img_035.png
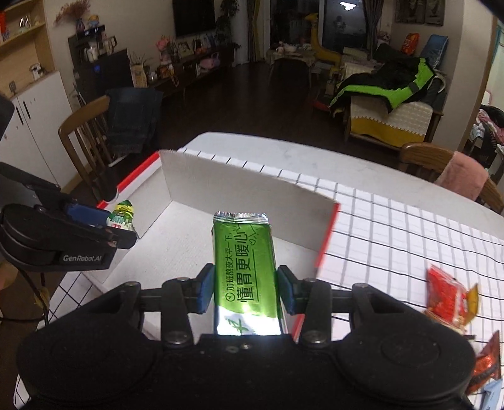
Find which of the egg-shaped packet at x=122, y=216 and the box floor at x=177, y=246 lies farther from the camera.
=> Looks like the box floor.
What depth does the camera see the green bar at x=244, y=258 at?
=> Roughly 14.8cm.
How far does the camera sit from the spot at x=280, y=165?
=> About 47.1cm.
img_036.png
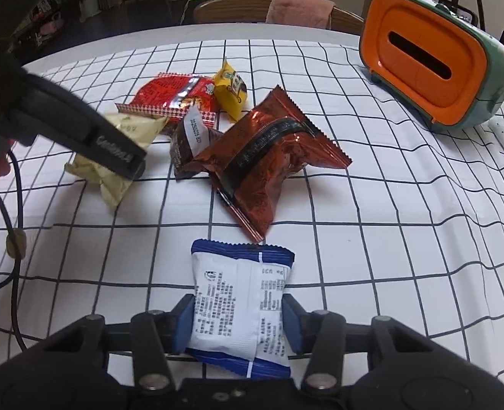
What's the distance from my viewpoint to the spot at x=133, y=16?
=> 270.9cm, roughly.
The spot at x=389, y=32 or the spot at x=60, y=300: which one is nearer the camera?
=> The spot at x=60, y=300 is closest.
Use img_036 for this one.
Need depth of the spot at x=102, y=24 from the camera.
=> Roughly 270.2cm.
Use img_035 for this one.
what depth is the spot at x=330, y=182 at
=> It's roughly 43.3cm from the lens.
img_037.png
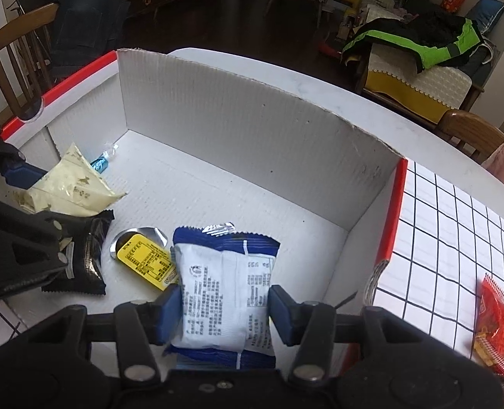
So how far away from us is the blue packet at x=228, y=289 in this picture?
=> I'd say 13.7cm.
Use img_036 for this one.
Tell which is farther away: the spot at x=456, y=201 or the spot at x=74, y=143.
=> Probably the spot at x=456, y=201.
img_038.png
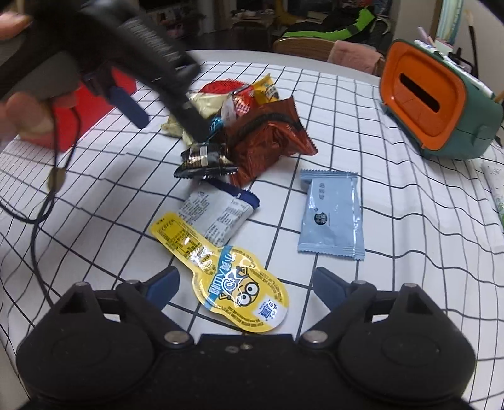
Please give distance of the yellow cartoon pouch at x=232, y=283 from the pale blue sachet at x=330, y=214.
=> Best guess: 10.2cm.
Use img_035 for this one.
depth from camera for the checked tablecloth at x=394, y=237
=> It's 34.3cm away.
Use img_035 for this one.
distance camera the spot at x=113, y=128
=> It's roughly 92.5cm from the lens.
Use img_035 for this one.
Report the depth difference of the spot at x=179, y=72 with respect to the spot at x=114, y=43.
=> Estimated 100.7cm.
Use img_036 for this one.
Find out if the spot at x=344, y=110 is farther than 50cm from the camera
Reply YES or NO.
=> NO
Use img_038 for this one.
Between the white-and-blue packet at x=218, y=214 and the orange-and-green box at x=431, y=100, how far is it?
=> Best guess: 32.0cm.
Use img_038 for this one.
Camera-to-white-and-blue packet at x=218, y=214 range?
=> It's about 19.4cm away.
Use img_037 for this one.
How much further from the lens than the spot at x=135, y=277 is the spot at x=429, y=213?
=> 9.8cm behind.
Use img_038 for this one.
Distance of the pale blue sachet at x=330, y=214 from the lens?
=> Somewhere near 19.4cm.
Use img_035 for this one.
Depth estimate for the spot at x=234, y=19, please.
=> Depth: 310.0cm.
